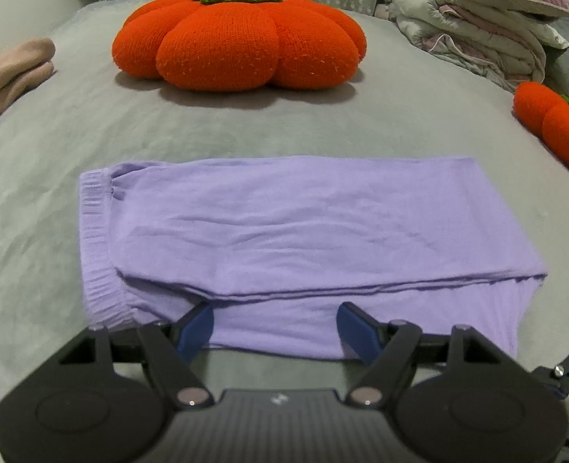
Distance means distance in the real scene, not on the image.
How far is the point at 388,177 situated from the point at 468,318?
0.438 feet

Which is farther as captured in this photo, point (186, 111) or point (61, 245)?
point (186, 111)

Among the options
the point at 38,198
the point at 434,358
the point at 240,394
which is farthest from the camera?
the point at 38,198

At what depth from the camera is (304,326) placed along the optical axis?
0.504ft

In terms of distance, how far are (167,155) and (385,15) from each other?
2.083m

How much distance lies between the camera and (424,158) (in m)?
0.271

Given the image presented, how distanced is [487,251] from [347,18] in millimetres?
375

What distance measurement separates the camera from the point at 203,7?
0.276 metres

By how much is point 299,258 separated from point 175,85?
0.816 ft

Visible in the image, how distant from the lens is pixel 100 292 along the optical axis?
12.5cm

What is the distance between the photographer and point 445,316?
16.5 cm

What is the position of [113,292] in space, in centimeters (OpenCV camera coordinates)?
(-8.6, 3.0, 12.8)

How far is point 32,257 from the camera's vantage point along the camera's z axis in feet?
0.491

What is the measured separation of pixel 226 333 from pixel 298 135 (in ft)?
0.648

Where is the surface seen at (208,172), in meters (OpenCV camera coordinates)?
(-0.055, -0.042, 0.203)

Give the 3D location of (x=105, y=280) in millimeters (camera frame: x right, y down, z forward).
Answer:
(-92, 25, 130)

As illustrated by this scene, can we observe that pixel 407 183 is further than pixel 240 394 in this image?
Yes

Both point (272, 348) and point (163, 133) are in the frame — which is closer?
point (272, 348)

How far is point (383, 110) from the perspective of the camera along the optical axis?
0.341 meters

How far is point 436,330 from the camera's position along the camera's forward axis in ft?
0.521

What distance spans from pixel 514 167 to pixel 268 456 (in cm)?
47.0

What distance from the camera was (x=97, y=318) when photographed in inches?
4.70

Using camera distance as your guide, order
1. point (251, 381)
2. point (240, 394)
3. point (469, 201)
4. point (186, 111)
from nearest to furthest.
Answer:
point (240, 394), point (251, 381), point (469, 201), point (186, 111)
